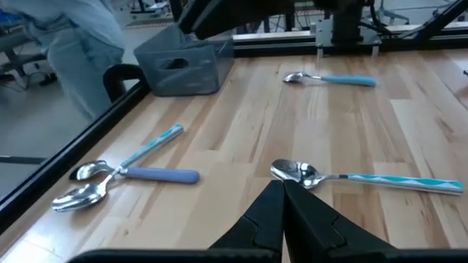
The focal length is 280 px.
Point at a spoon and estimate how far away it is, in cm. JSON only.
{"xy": [298, 172], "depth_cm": 28.3}
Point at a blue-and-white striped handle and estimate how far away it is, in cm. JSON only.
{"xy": [175, 130], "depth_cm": 38.5}
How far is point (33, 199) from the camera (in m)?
0.306
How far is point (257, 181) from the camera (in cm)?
29.8
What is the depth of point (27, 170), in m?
1.886
